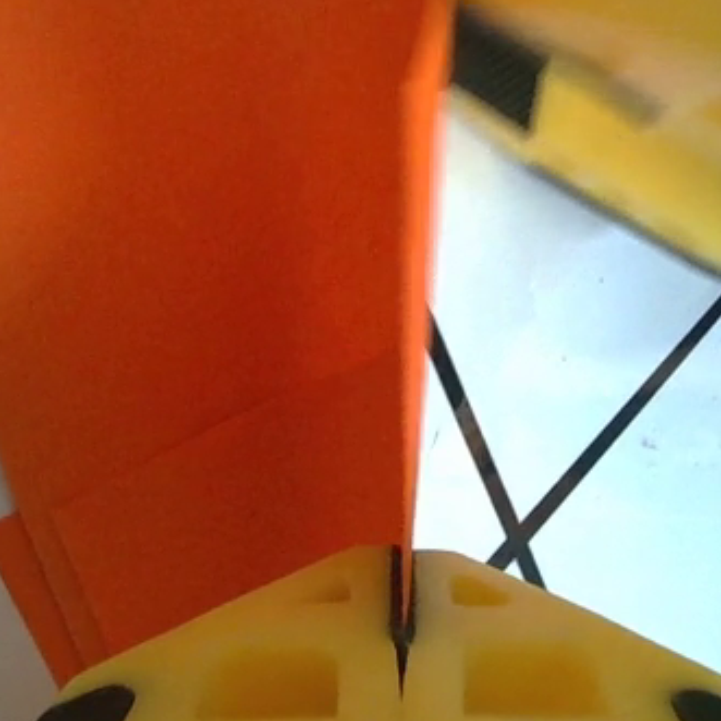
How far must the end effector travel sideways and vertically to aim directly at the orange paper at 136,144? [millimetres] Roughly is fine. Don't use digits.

Thirty-one millimetres to the left and forty-two millimetres up.

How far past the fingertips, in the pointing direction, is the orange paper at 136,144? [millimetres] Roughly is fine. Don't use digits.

Twenty-eight millimetres.

